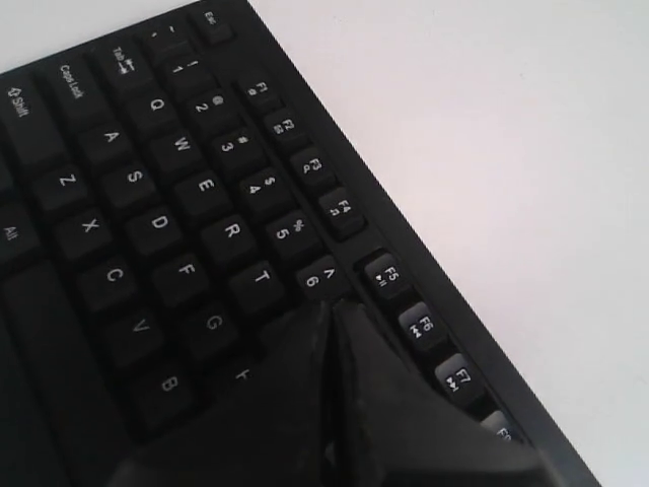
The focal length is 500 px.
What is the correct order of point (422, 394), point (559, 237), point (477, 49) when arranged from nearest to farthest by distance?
point (422, 394) → point (559, 237) → point (477, 49)

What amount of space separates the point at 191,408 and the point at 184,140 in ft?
0.297

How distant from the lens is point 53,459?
0.451 ft

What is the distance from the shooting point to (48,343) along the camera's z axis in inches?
5.83

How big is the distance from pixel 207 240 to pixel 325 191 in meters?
0.045

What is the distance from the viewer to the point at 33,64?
18.9cm

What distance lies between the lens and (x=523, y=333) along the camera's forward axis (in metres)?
0.190

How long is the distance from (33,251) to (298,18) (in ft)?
0.519

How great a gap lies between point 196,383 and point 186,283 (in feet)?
0.100

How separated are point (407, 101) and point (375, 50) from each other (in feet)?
0.107

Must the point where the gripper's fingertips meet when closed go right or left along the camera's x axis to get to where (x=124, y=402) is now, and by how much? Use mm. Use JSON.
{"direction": "left", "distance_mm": 59}

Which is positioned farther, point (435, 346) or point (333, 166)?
point (333, 166)

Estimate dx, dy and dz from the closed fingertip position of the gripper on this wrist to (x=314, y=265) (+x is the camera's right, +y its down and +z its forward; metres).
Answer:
(-0.005, -0.020, 0.045)

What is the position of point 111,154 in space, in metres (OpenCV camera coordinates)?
(-0.073, -0.023, 0.174)

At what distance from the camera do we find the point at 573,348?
0.621ft

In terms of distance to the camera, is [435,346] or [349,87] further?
[349,87]

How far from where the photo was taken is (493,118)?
23.3 cm

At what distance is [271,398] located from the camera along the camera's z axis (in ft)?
0.240

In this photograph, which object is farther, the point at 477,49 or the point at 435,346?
the point at 477,49

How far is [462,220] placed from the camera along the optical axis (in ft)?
0.681

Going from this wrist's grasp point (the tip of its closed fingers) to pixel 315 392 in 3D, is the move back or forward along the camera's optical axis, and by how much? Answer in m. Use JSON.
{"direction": "back", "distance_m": 0.044}

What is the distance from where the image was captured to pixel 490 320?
19.1cm

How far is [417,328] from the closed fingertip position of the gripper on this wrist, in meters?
0.049

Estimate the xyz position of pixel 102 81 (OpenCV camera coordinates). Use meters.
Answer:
(-0.082, -0.053, 0.188)

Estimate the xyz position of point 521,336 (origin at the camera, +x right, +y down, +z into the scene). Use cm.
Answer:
(7.4, 4.3, 18.9)

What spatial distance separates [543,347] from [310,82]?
5.78 inches

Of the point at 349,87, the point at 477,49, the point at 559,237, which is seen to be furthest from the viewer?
the point at 477,49
